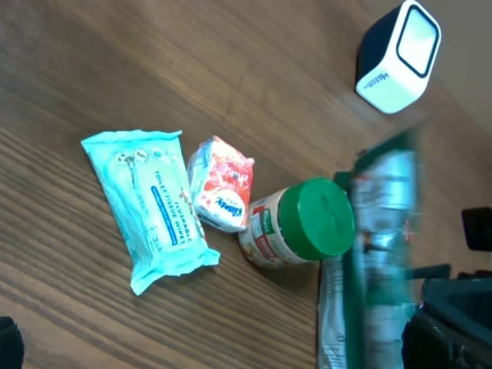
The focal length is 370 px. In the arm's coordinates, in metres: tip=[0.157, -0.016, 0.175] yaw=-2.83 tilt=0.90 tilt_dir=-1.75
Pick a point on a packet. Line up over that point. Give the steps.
Packet: pixel (219, 166)
Going straight down, the gripper lands at: (66, 326)
Error right in the picture ≈ 0.104 m
Error up in the picture ≈ 0.131 m
Picture right, in the arm's axes = (cos(yaw), sin(yaw)) = (cos(-2.83), sin(-2.83)) = (-0.952, -0.307)
Picture up, in the arm's axes = (-sin(yaw), cos(yaw)) = (0.307, -0.952)
Move = error right × picture right + error up × picture up = 0.104 × (-0.952, -0.307) + 0.131 × (0.307, -0.952) = (-0.059, -0.157) m
New position = tip + move = (0.157, -0.016) + (-0.059, -0.157) = (0.098, -0.173) m
Distance to move = √((-0.059)² + (-0.157)²) = 0.168 m
Lined up before moving (within 0.02 m)? 0.168 ≥ 0.02, so no
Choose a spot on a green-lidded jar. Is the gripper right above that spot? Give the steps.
Green-lidded jar: pixel (300, 228)
Going straight down, the gripper lands at: (66, 326)
Error right in the picture ≈ 0.148 m
Error up in the picture ≈ 0.073 m
Picture right, in the arm's axes = (cos(yaw), sin(yaw)) = (cos(-2.83), sin(-2.83)) = (-0.952, -0.307)
Picture up, in the arm's axes = (-sin(yaw), cos(yaw)) = (0.307, -0.952)
Move = error right × picture right + error up × picture up = 0.148 × (-0.952, -0.307) + 0.073 × (0.307, -0.952) = (-0.118, -0.115) m
New position = tip + move = (0.157, -0.016) + (-0.118, -0.115) = (0.039, -0.131) m
Distance to move = √((-0.118)² + (-0.115)²) = 0.165 m
Lined up (within 0.02 m)? 0.165 ≥ 0.02, so no
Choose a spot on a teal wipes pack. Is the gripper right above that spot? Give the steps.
Teal wipes pack: pixel (136, 157)
Going straight down, the gripper lands at: (66, 326)
Error right in the picture ≈ 0.032 m
Error up in the picture ≈ 0.124 m
Picture right, in the arm's axes = (cos(yaw), sin(yaw)) = (cos(-2.83), sin(-2.83)) = (-0.952, -0.307)
Picture up, in the arm's axes = (-sin(yaw), cos(yaw)) = (0.307, -0.952)
Move = error right × picture right + error up × picture up = 0.032 × (-0.952, -0.307) + 0.124 × (0.307, -0.952) = (0.008, -0.128) m
New position = tip + move = (0.157, -0.016) + (0.008, -0.128) = (0.165, -0.144) m
Distance to move = √(0.008² + (-0.128)²) = 0.128 m
Lined up (within 0.02 m)? 0.128 ≥ 0.02, so no
